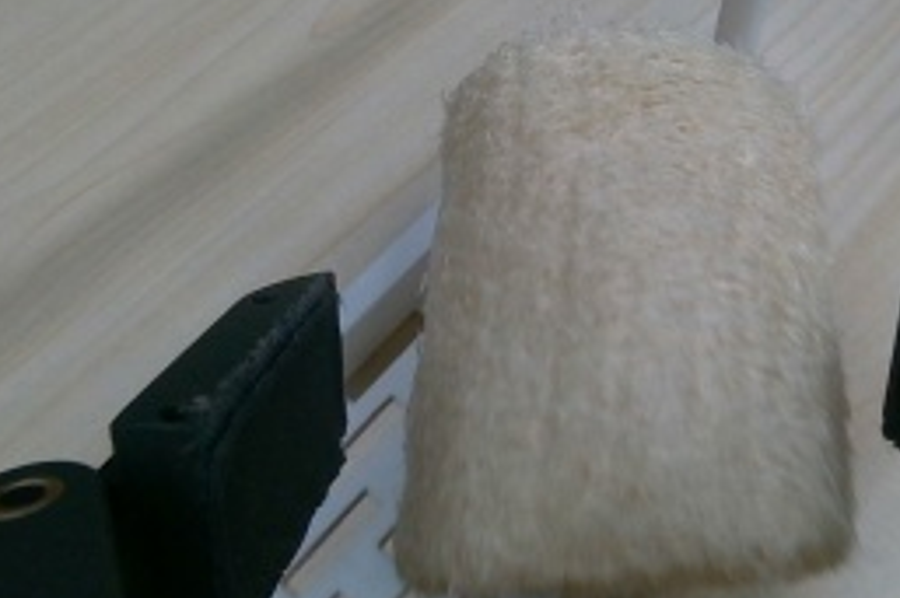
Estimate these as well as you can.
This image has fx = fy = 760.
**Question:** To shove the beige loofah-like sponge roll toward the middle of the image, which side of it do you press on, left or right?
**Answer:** right

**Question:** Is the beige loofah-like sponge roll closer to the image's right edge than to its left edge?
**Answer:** yes

